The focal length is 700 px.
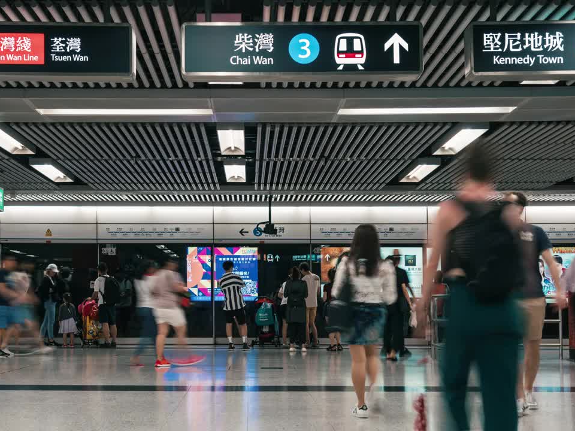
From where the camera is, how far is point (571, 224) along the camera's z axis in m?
17.8

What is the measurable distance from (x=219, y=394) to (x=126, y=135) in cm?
479

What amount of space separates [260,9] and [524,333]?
16.0ft

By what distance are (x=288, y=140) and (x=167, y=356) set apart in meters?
4.73

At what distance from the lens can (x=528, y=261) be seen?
5006 millimetres

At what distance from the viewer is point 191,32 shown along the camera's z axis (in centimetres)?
589

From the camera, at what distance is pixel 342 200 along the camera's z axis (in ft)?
56.8

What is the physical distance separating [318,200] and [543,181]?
5254 millimetres

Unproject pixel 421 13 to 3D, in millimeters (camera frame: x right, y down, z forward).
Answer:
(1230, -1857, 6463)

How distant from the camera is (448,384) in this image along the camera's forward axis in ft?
10.8

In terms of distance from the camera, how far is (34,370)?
31.2 feet

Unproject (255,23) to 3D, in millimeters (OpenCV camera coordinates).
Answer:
(-270, -1623, 5940)

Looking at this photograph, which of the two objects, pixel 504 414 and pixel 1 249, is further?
pixel 1 249

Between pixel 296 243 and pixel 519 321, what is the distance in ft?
47.1

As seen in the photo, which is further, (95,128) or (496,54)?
(95,128)

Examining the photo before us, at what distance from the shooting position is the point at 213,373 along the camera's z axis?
903 cm

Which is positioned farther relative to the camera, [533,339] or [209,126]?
[209,126]

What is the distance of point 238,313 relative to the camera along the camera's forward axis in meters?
14.4

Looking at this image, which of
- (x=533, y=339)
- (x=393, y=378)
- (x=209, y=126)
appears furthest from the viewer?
(x=209, y=126)

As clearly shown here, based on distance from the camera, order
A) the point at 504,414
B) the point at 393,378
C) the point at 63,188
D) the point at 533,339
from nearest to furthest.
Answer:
the point at 504,414 → the point at 533,339 → the point at 393,378 → the point at 63,188

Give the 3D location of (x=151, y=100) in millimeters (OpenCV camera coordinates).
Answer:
(-1603, -1363, 8341)

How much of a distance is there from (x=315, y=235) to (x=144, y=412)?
471 inches

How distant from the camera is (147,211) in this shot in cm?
1756
